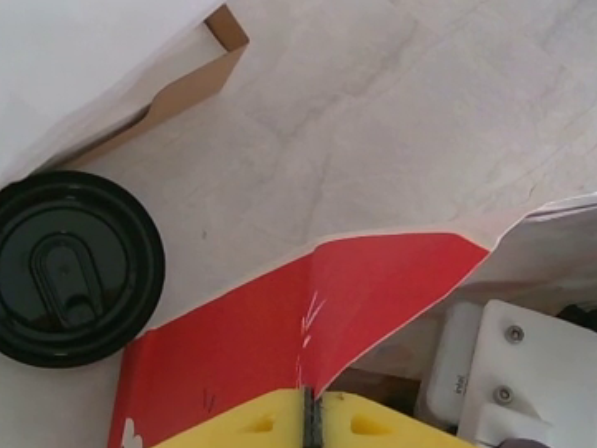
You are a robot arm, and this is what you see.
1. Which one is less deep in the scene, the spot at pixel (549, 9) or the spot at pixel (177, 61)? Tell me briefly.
The spot at pixel (177, 61), I think.
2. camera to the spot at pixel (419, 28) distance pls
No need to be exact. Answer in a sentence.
The spot at pixel (419, 28) sits about 471 millimeters away.
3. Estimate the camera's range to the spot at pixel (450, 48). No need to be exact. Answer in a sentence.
I'd estimate 477 millimeters.
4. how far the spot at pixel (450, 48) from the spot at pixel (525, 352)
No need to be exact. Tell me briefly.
~358 millimeters
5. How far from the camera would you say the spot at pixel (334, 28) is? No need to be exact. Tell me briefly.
About 441 millimeters from the camera.
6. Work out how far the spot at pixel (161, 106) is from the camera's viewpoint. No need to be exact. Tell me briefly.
347 millimeters, roughly.
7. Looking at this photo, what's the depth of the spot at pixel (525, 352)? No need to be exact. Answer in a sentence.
That's 163 millimeters.
